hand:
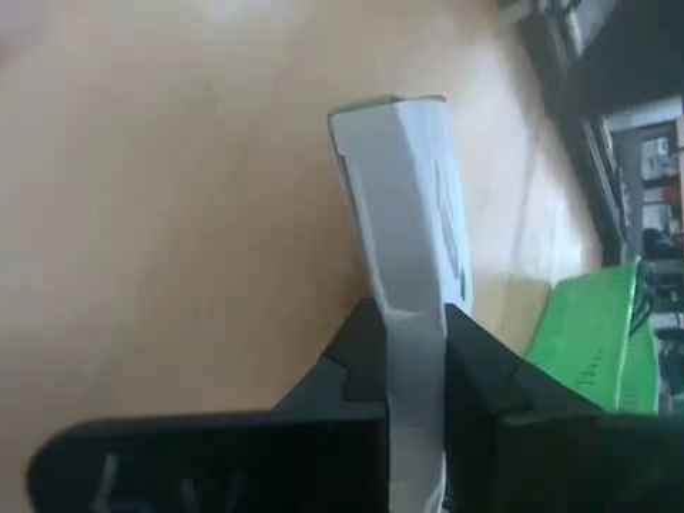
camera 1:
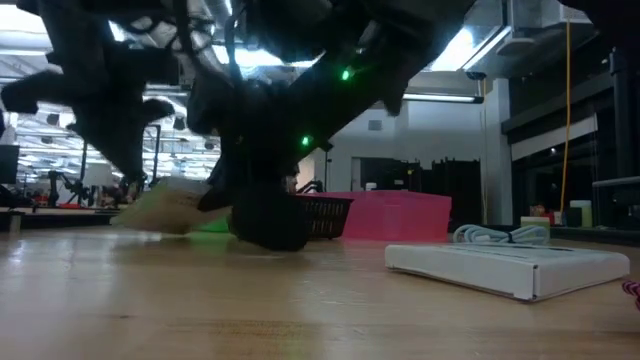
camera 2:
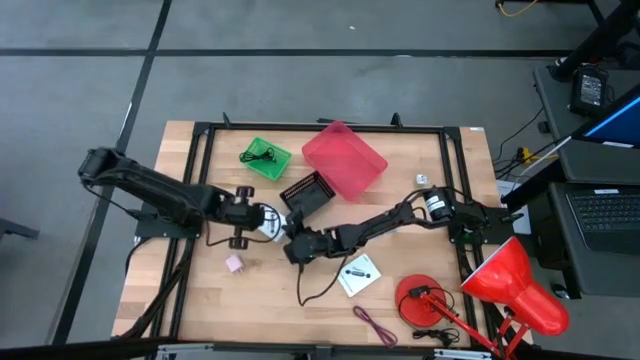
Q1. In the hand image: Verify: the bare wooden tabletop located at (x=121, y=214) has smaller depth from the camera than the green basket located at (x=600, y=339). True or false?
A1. True.

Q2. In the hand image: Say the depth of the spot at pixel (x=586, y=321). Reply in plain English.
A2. 28.3 centimeters.

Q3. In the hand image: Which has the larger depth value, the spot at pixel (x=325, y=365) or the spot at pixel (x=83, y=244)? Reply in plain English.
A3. The spot at pixel (x=83, y=244), it's more distant.

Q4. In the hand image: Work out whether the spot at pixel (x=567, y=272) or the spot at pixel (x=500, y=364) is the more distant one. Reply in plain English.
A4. The spot at pixel (x=567, y=272) is farther.

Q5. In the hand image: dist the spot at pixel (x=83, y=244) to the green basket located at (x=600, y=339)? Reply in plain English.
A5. 26.8 centimeters or so.

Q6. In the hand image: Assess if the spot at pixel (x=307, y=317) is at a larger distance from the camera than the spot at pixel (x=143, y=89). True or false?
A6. True.

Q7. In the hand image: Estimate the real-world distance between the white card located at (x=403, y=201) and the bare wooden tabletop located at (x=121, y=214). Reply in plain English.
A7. It's about 6.4 centimeters.

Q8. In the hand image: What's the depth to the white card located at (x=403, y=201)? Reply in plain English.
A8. Around 7.8 centimeters.

